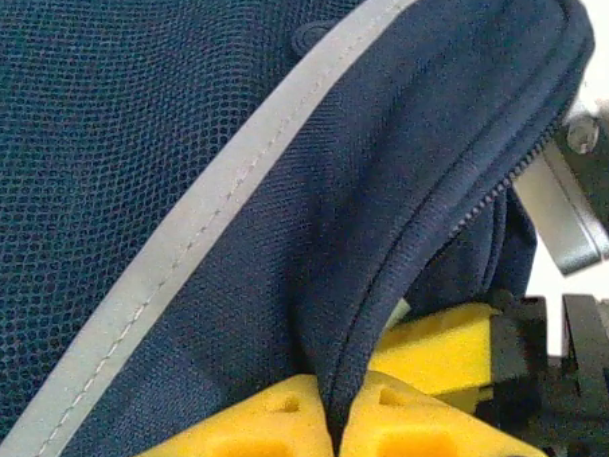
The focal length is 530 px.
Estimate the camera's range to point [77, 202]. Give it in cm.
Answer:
Looks like 11.2 cm.
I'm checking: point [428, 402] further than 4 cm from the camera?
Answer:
yes
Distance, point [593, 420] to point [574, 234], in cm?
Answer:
About 3.7 cm apart.
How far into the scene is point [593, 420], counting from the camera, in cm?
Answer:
9.6 cm.
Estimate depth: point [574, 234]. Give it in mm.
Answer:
Somewhere near 110 mm.
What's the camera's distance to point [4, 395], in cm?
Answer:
About 10.0 cm.
